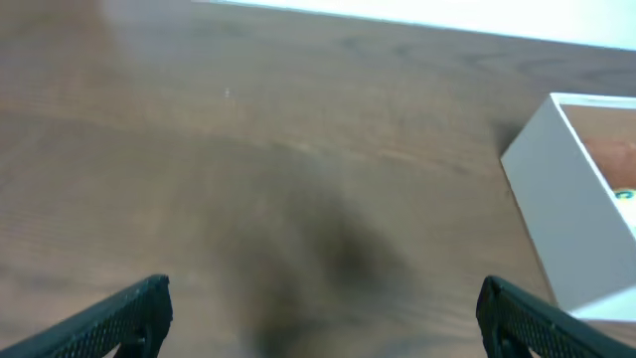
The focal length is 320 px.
The brown soft toy near (612,153) — how far ahead of the fingertips along the approach axis (cm)? -> 19.9
For alignment with the brown soft toy near (612,153), what lateral step should the arm take (cm)? Positive means left. -> -26.4
